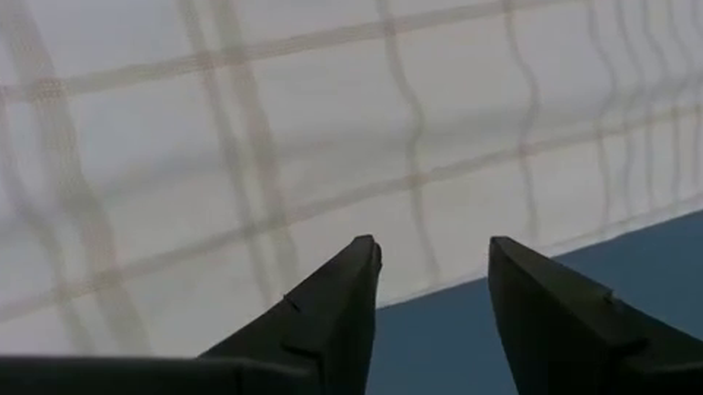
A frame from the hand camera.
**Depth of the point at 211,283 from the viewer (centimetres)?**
The depth is 19.8 cm.

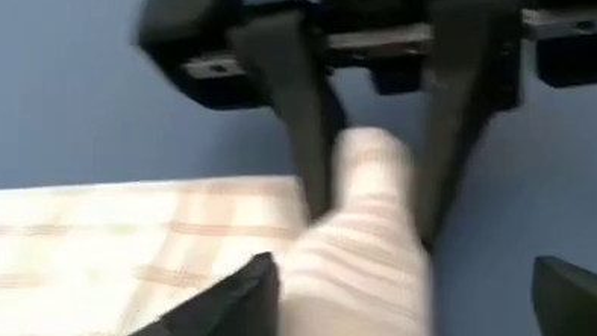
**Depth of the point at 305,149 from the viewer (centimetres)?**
The depth is 16.5 cm.

